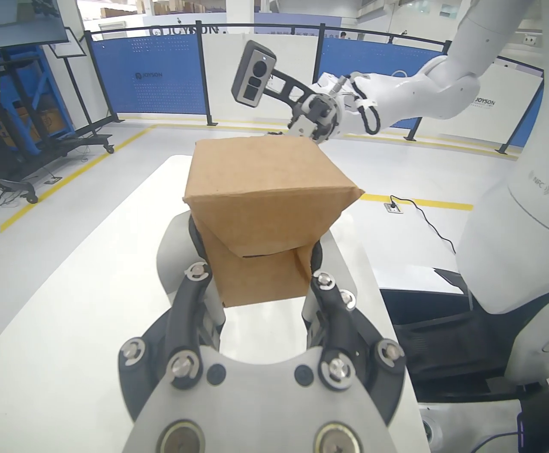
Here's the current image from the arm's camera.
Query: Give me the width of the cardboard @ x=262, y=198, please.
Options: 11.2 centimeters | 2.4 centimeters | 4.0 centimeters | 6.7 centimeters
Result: 6.7 centimeters
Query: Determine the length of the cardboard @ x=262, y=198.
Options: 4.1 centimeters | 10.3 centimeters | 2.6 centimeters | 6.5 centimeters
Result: 10.3 centimeters
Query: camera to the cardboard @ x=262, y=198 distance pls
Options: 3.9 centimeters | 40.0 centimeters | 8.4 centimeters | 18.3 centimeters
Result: 8.4 centimeters
